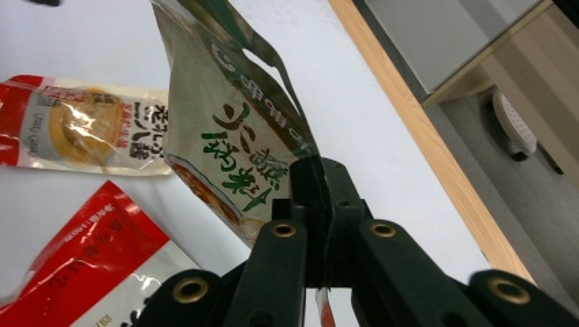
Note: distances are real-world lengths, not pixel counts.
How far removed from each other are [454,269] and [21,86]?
1.498 feet

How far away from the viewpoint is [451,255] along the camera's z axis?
347 mm

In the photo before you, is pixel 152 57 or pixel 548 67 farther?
pixel 548 67

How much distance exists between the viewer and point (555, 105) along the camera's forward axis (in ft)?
3.531

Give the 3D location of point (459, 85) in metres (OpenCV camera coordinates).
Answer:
(0.825, -0.378, 1.425)

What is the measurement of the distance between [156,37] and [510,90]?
135.6 centimetres

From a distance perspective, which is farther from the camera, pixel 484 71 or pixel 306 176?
pixel 484 71

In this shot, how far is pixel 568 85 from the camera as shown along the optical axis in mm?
1031

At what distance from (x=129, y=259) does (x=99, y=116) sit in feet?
0.409

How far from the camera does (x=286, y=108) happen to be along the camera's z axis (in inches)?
3.78

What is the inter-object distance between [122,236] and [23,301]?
62 millimetres

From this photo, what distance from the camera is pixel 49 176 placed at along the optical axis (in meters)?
0.234

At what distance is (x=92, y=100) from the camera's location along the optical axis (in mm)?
256

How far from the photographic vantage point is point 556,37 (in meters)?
1.030

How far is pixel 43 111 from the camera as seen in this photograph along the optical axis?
0.232 meters

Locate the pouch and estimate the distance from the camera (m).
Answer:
(232, 123), 0.114 m

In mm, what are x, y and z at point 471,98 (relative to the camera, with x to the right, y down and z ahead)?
(1057, -373, 1702)

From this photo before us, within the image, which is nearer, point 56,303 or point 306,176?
point 306,176
